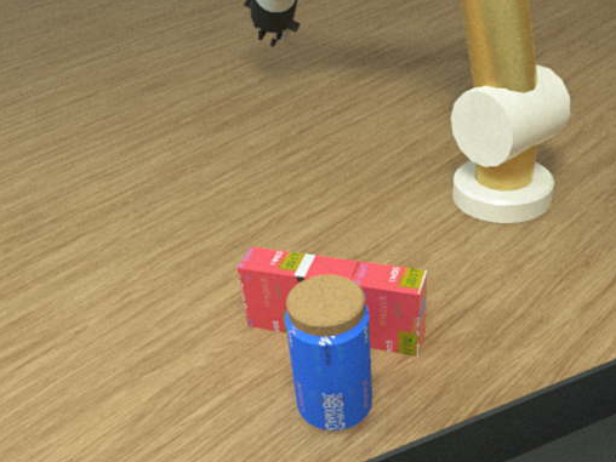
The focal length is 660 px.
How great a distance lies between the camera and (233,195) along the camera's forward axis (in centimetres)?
96.4

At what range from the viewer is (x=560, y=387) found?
1.750 ft

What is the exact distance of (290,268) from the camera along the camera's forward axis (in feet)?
2.210

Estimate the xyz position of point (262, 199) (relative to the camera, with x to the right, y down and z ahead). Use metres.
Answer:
(-0.065, -0.045, 0.949)

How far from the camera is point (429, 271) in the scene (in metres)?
0.785

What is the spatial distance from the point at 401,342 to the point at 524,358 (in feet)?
0.398

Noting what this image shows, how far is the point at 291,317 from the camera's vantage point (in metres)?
0.545

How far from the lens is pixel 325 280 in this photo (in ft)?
1.881

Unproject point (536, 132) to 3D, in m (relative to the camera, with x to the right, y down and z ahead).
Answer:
(0.270, -0.116, 0.794)

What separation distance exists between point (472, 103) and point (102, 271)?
0.503 meters

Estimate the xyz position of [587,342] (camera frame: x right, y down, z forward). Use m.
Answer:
(0.281, 0.113, 0.671)

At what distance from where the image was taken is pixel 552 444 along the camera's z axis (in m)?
0.572

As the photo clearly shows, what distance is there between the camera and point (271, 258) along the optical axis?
690 millimetres

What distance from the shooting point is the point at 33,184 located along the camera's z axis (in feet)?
3.427

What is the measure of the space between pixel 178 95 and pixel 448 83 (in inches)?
20.19
